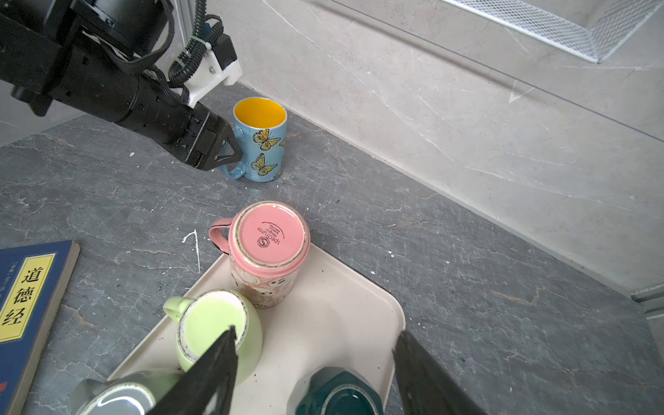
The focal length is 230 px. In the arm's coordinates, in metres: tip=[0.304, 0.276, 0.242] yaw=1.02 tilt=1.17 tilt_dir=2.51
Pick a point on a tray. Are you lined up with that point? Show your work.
Tray: pixel (337, 323)
Spot straight below the gripper: (281, 390)
Error right in the image ≈ 0.069 m
Error up in the image ≈ 0.072 m
Image right, in the arm's axes = (cos(yaw), sin(yaw)) = (cos(1.02), sin(1.02)) = (0.523, 0.852)
Image up, in the arm's axes = (-sin(yaw), cos(yaw)) = (-0.852, 0.523)
Move = error right × image right + error up × image up = 0.069 × (0.523, 0.852) + 0.072 × (-0.852, 0.523) = (-0.025, 0.096) m
Goal = tip + move = (0.304, 0.276) + (-0.025, 0.096) = (0.279, 0.372) m
Length of the move = √((-0.025)² + 0.096²) = 0.099 m
Lined up (within 0.02 m)? 0.099 ≥ 0.02, so no
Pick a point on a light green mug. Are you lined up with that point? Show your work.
Light green mug: pixel (220, 309)
Spot straight below the gripper: (281, 390)
Error right in the image ≈ -0.067 m
Error up in the image ≈ 0.047 m
Image right, in the arm's axes = (cos(yaw), sin(yaw)) = (cos(1.02), sin(1.02)) = (0.523, 0.852)
Image up, in the arm's axes = (-sin(yaw), cos(yaw)) = (-0.852, 0.523)
Move = error right × image right + error up × image up = -0.067 × (0.523, 0.852) + 0.047 × (-0.852, 0.523) = (-0.075, -0.033) m
Goal = tip + move = (0.304, 0.276) + (-0.075, -0.033) = (0.229, 0.243) m
Length of the move = √((-0.075)² + (-0.033)²) = 0.082 m
Lined up (within 0.02 m)? 0.082 ≥ 0.02, so no
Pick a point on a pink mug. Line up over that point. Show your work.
Pink mug: pixel (266, 245)
Spot straight below the gripper: (281, 390)
Error right in the image ≈ -0.036 m
Error up in the image ≈ 0.102 m
Image right, in the arm's axes = (cos(yaw), sin(yaw)) = (cos(1.02), sin(1.02)) = (0.523, 0.852)
Image up, in the arm's axes = (-sin(yaw), cos(yaw)) = (-0.852, 0.523)
Move = error right × image right + error up × image up = -0.036 × (0.523, 0.852) + 0.102 × (-0.852, 0.523) = (-0.106, 0.023) m
Goal = tip + move = (0.304, 0.276) + (-0.106, 0.023) = (0.198, 0.299) m
Length of the move = √((-0.106)² + 0.023²) = 0.108 m
Lined up before moving (within 0.02 m)? 0.108 ≥ 0.02, so no
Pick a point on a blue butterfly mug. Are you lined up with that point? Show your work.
Blue butterfly mug: pixel (259, 130)
Spot straight below the gripper: (281, 390)
Error right in the image ≈ -0.075 m
Error up in the image ≈ 0.284 m
Image right, in the arm's axes = (cos(yaw), sin(yaw)) = (cos(1.02), sin(1.02)) = (0.523, 0.852)
Image up, in the arm's axes = (-sin(yaw), cos(yaw)) = (-0.852, 0.523)
Move = error right × image right + error up × image up = -0.075 × (0.523, 0.852) + 0.284 × (-0.852, 0.523) = (-0.281, 0.085) m
Goal = tip + move = (0.304, 0.276) + (-0.281, 0.085) = (0.023, 0.361) m
Length of the move = √((-0.281)² + 0.085²) = 0.294 m
Lined up (within 0.02 m)? 0.294 ≥ 0.02, so no
